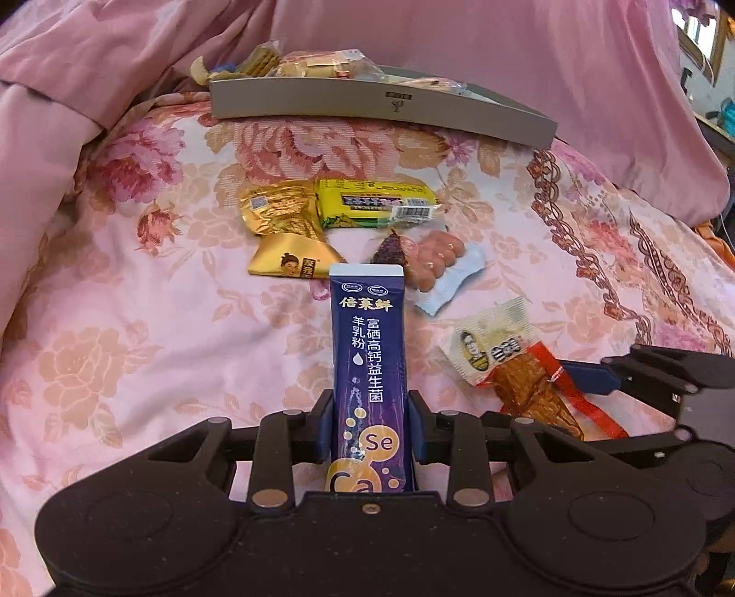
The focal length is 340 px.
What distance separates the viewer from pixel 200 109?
26.3cm

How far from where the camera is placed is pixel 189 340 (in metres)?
0.171

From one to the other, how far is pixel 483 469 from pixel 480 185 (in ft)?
1.047

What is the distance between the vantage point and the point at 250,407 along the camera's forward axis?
0.523 feet

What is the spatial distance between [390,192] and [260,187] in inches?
4.36

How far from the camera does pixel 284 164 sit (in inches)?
10.83

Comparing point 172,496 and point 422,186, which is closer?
point 172,496

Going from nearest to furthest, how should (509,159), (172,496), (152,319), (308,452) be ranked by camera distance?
(172,496), (308,452), (152,319), (509,159)

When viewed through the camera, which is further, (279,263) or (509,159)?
(509,159)

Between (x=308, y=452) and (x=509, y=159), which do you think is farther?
(x=509, y=159)

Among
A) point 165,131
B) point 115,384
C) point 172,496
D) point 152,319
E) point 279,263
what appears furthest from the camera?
point 165,131

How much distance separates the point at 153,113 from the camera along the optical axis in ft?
0.813

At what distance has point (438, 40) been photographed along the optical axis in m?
0.433

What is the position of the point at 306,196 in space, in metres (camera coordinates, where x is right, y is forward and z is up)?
(-0.052, 0.260, 0.097)

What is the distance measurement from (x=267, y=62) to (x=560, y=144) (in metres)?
0.372

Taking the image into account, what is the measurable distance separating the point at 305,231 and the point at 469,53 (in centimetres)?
50.8

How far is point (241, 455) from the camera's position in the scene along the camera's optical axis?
0.087 metres

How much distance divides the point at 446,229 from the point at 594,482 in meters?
0.256

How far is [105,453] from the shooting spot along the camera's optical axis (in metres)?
0.118

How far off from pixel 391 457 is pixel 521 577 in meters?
0.083

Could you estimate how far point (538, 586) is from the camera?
36 millimetres

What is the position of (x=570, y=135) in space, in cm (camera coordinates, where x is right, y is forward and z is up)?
(39.7, 52.7, 36.2)

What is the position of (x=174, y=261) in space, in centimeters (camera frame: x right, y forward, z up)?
(-14.1, 21.5, 4.0)
